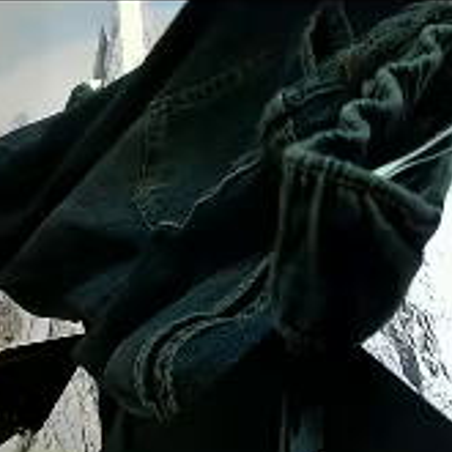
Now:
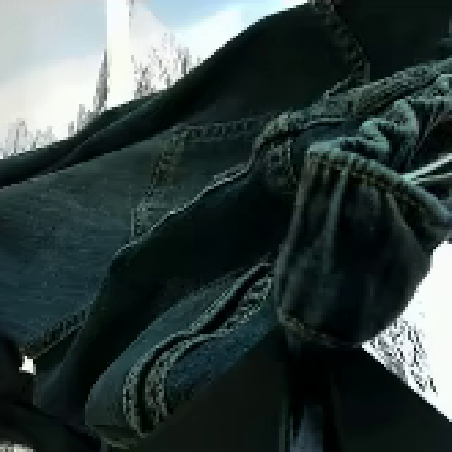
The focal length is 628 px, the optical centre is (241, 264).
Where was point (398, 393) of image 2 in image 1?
on the gripper
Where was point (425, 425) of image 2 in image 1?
on the gripper
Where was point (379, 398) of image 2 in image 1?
on the gripper
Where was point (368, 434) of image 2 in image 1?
on the gripper
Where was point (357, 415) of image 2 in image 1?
on the gripper
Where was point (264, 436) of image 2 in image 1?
on the gripper
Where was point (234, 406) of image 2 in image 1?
on the gripper
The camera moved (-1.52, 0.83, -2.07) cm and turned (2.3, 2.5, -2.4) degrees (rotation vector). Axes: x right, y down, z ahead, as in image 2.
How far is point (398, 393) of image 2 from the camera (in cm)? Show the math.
Same point in image 1: it moves with the camera, so can't triangulate
Depth by eye: about 12.1 cm
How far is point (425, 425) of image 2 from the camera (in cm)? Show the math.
Same point in image 1: it moves with the camera, so can't triangulate
Depth by eye: about 10.8 cm
